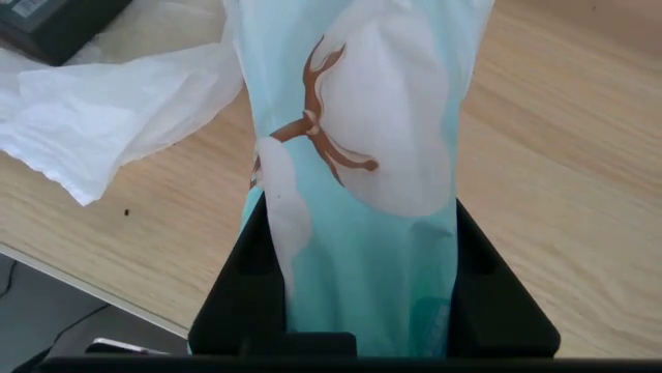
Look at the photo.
the spot at pixel 648,199 or the spot at pixel 479,296 nearer camera ... the spot at pixel 479,296
depth of the spot at pixel 22,124 ... 17.0 cm
the spot at pixel 552,309 depth from viewpoint ... 25.4 cm
measured depth of the spot at pixel 216,318 ... 6.9 cm
estimated depth of the spot at pixel 557,84 ... 32.7 cm
